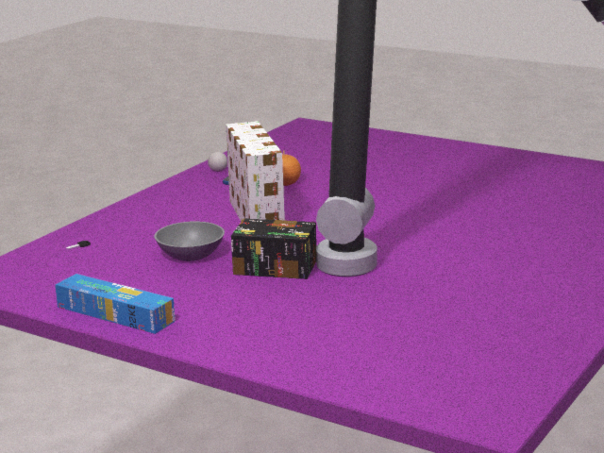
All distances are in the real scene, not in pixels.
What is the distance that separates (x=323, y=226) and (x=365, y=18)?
33.2 centimetres

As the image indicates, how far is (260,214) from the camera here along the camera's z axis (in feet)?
6.58

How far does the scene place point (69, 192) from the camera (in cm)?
466.7

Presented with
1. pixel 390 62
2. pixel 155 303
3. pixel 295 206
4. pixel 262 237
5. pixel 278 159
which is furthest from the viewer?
pixel 390 62

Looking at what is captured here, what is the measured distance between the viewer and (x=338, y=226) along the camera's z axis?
183.7 cm

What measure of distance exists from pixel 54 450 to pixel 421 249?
132.7 cm

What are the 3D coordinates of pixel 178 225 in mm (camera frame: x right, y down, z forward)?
(-209, -2, 1996)

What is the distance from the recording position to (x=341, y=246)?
1.86 m

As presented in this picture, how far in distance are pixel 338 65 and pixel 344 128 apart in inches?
3.81

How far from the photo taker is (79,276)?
179.6cm

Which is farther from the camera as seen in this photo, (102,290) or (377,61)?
(377,61)

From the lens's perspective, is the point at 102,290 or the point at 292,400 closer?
the point at 292,400

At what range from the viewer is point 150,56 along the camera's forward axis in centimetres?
690.5

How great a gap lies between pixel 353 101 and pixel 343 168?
10.8 centimetres

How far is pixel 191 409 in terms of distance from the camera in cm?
304.9

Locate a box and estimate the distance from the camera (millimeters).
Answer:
[254, 173], 1978 millimeters

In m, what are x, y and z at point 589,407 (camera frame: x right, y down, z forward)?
(0.733, 0.461, 3.000)

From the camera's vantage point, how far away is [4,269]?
1.93 meters
